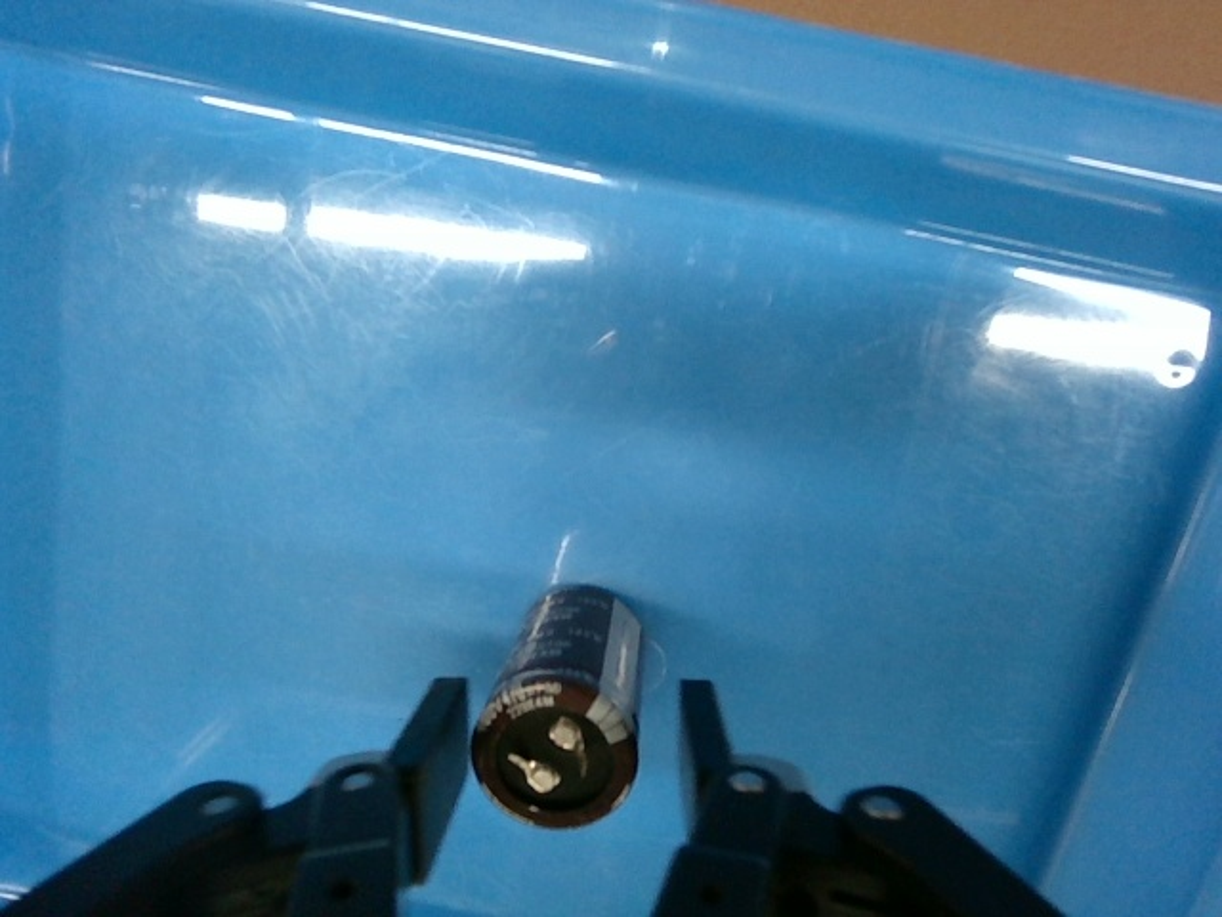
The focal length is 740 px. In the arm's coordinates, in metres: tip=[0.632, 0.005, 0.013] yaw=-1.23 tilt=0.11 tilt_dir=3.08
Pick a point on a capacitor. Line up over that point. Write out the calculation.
Capacitor: at (554, 740)
Going straight down, the gripper lands at: (570, 746)
Gap right in the image ≈ 0.001 m
Gap up in the image ≈ 0.020 m
Image right, in the arm's axes = (cos(yaw), sin(yaw)) = (cos(-1.23), sin(-1.23)) = (0.334, -0.942)
Image up, in the arm's axes = (-sin(yaw), cos(yaw)) = (0.942, 0.334)
Move = gap right × image right + gap up × image up = 0.001 × (0.334, -0.942) + 0.020 × (0.942, 0.334) = (0.019, 0.006) m
New position = tip + move = (0.632, 0.005) + (0.019, 0.006) = (0.651, 0.011) m
Length of the move = √(0.019² + 0.006²) = 0.01992 m
Lined up to begin with (within 0.02 m)? 0.01992 < 0.02, so yes
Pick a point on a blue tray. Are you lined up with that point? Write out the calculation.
Blue tray: at (417, 314)
Going straight down, the gripper lands at: (570, 746)
Gap right in the image ≈ -0.032 m
Gap up in the image ≈ 0.095 m
Image right, in the arm's axes = (cos(yaw), sin(yaw)) = (cos(-1.23), sin(-1.23)) = (0.334, -0.942)
Image up, in the arm's axes = (-sin(yaw), cos(yaw)) = (0.942, 0.334)
Move = gap right × image right + gap up × image up = -0.032 × (0.334, -0.942) + 0.095 × (0.942, 0.334) = (0.079, 0.062) m
New position = tip + move = (0.632, 0.005) + (0.079, 0.062) = (0.711, 0.067) m
Length of the move = √(0.079² + 0.062²) = 0.100 m
Lined up (within 0.02 m)? 0.100 ≥ 0.02, so no
